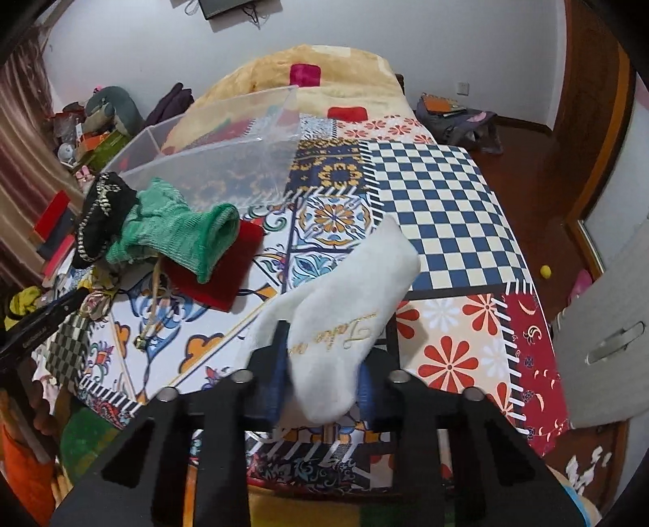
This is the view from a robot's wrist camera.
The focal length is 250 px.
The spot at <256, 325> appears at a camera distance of 0.12m.
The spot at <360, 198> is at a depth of 0.22m.
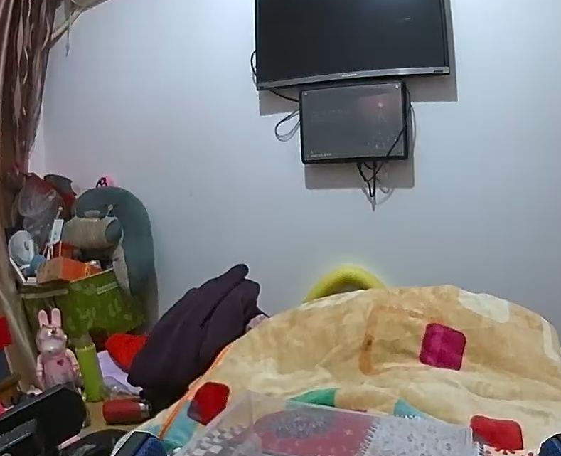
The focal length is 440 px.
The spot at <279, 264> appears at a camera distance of 1.83m.
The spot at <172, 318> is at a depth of 1.09m.
